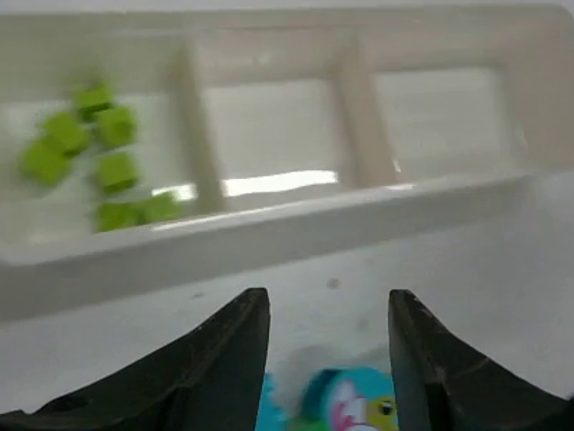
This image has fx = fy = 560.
Return the name of the smaller real object: the small yellow-green lego cube seen at (118, 173) or the white tray seen at (279, 109).
The small yellow-green lego cube.
Considering the location of the small yellow-green lego cube seen at (118, 173), what displacement along the camera's left/right, up/down and forward/back would the white tray seen at (279, 109) need to reach it? I need it in centimeters.
Left: 6.4 cm, down: 4.0 cm, back: 5.3 cm.
